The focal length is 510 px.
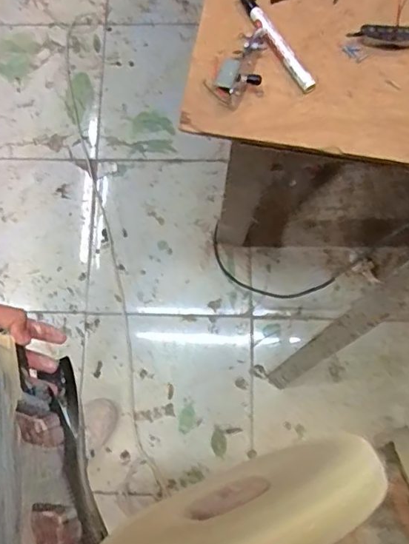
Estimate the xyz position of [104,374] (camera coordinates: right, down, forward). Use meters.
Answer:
(-0.235, 0.239, 1.216)

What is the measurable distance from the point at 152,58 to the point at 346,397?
0.98m

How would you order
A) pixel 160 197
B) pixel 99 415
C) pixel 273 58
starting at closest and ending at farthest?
pixel 273 58, pixel 99 415, pixel 160 197

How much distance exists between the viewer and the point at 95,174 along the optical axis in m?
1.30

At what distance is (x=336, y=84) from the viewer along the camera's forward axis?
22.46 inches

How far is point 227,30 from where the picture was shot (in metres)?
0.59

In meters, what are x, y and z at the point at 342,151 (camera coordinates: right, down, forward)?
(0.150, -0.131, 0.555)

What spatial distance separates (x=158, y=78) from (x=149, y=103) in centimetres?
6.9

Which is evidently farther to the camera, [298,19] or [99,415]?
[99,415]

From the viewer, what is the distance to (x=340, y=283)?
1.21 m

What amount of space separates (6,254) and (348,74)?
100.0 cm

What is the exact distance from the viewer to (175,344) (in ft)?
4.04

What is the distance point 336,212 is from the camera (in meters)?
1.26

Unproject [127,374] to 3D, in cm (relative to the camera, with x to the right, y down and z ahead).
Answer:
(-18.3, 24.1, 121.9)

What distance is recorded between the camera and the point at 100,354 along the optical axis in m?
1.23

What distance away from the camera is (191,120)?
569mm

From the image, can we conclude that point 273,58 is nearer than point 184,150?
Yes

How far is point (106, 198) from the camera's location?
4.254ft

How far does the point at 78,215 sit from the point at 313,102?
2.787 feet

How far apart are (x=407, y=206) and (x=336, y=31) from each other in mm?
765

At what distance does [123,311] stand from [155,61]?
665 millimetres

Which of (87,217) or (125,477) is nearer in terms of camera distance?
(125,477)

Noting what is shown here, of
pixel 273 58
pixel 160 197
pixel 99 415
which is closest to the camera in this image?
pixel 273 58
